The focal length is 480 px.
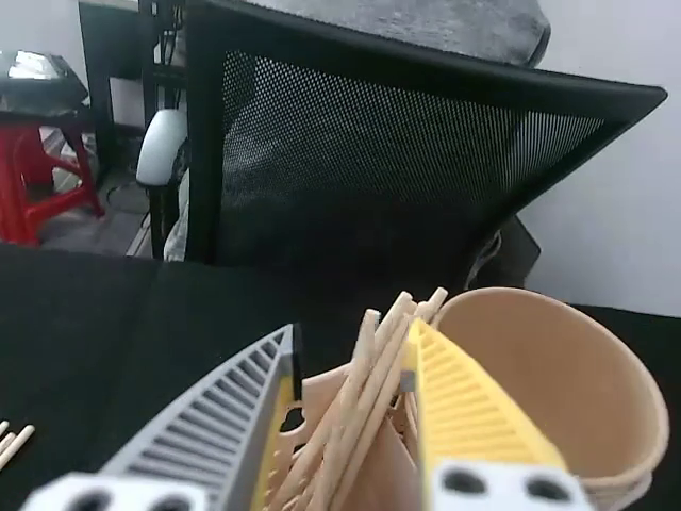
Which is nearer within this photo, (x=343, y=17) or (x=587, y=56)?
(x=343, y=17)

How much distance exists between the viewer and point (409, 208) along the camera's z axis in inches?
23.27

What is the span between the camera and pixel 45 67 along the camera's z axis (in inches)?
49.35

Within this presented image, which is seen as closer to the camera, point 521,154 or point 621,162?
point 521,154

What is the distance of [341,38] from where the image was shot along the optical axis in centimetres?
37.8

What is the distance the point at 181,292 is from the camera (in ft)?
1.364

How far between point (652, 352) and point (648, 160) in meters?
0.648

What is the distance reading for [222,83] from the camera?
42.4cm

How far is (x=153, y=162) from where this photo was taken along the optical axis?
0.729m

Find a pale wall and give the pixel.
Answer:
(627, 170)

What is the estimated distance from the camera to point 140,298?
15.80 inches

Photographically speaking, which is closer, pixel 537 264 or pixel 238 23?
pixel 238 23

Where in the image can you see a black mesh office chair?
(425, 137)

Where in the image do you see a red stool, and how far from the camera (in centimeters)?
[42,181], 151.1 centimeters

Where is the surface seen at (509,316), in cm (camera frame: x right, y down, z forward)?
(7.6, 2.8, 20.5)

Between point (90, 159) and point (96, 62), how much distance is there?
12.66 inches

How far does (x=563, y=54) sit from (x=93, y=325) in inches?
50.75

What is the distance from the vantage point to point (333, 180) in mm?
530

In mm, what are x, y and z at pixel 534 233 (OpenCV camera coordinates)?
(534, -43, 1261)

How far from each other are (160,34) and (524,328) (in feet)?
3.621
